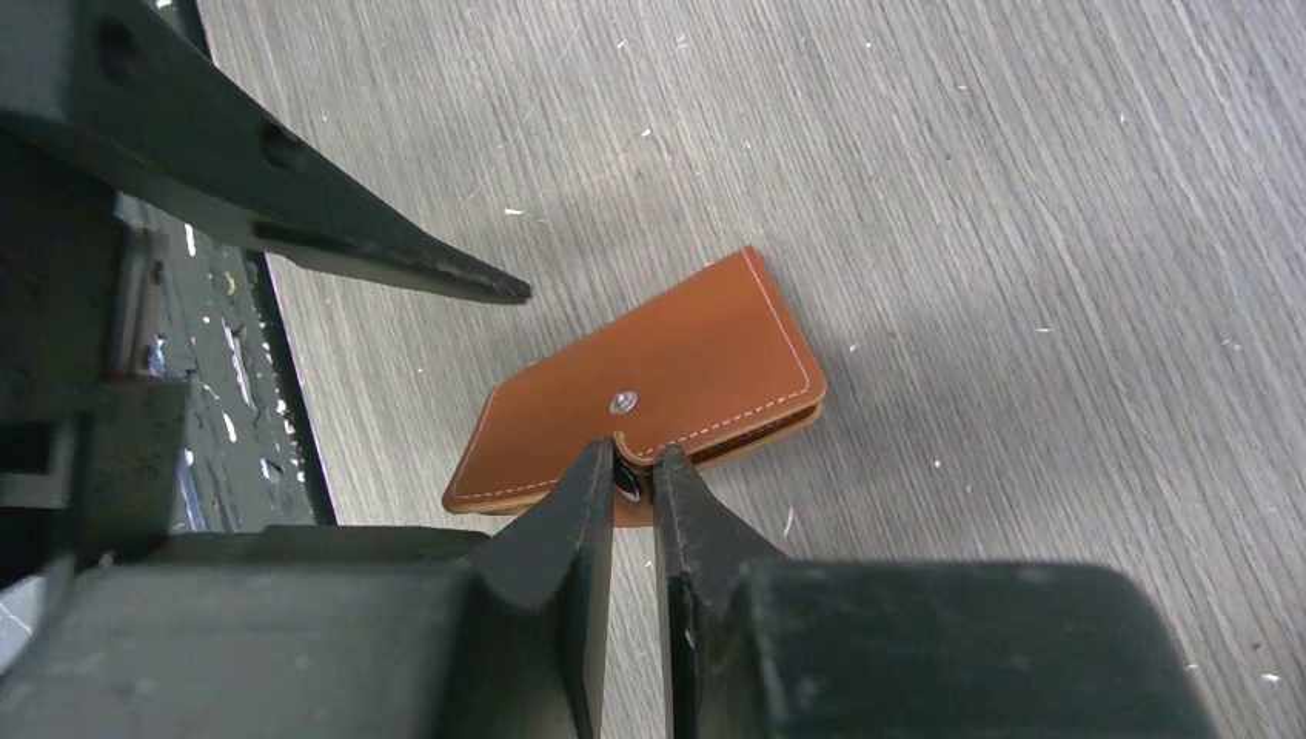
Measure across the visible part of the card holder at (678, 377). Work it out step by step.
Actual span ≈ 10.1 cm
Edge pixels: (468, 514), (800, 328)
Span in pixels = √((800 - 468)² + (514 - 328)²) = 381 px
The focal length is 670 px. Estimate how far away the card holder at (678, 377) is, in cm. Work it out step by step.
Depth = focal length × actual span / span in pixels = 670 × 10.1 / 381 = 17.8 cm
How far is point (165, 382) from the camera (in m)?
0.148
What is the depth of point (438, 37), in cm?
26.1
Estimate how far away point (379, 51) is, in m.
0.268
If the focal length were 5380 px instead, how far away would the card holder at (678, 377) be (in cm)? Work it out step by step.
Depth = focal length × actual span / span in pixels = 5380 × 10.1 / 381 = 142.6 cm
